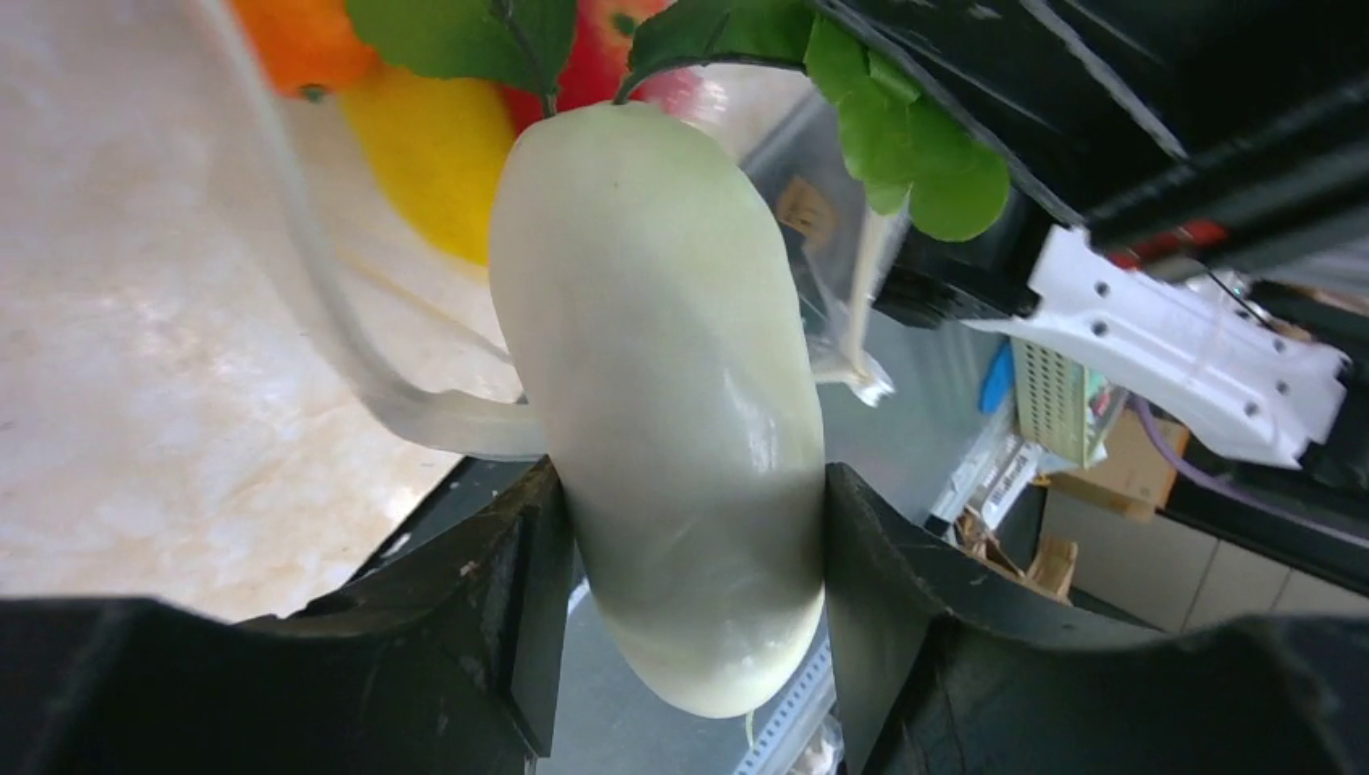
1. Can you estimate how wide the radish actually is?
2.0 inches
2. Please tell me the depth of the radish as seen from the camera.
4.4 inches
3. Actual length of the radish, please.
4.6 inches
